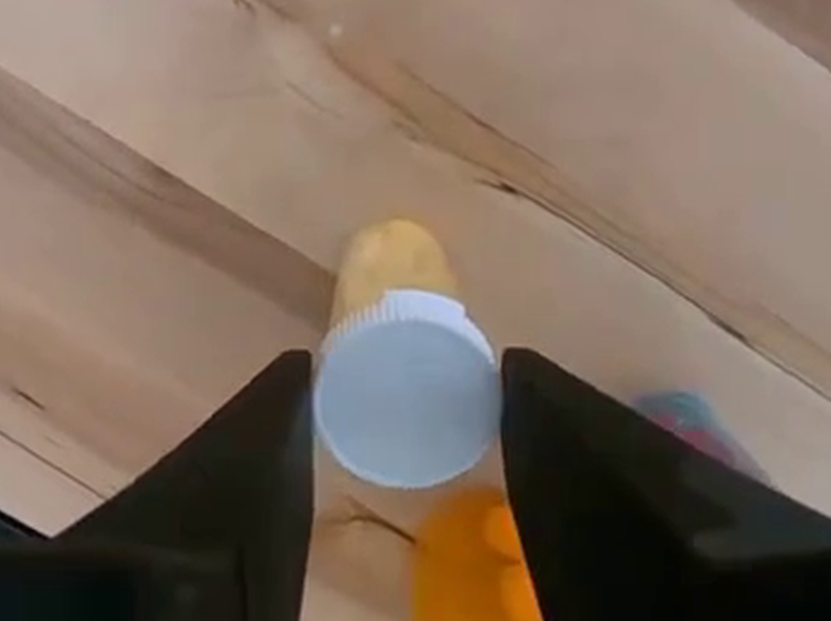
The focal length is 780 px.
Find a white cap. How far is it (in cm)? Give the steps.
Position in the image: (405, 395)
Edge pixels: (407, 290), (407, 487)
Size in pixels = 487 - 290 = 197 px
Real size ≈ 2.7 cm
Depth = focal length * real size / size in pixels = 780 * 2.7 / 197 = 10.7 cm
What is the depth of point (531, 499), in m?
0.089
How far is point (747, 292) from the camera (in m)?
0.166
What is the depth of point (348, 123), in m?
0.160
